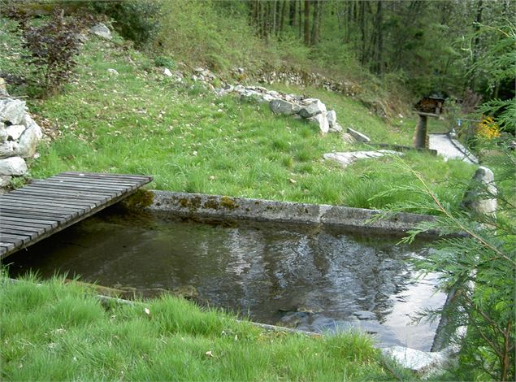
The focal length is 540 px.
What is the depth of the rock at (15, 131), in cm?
791.4
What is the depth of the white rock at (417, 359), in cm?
322.7
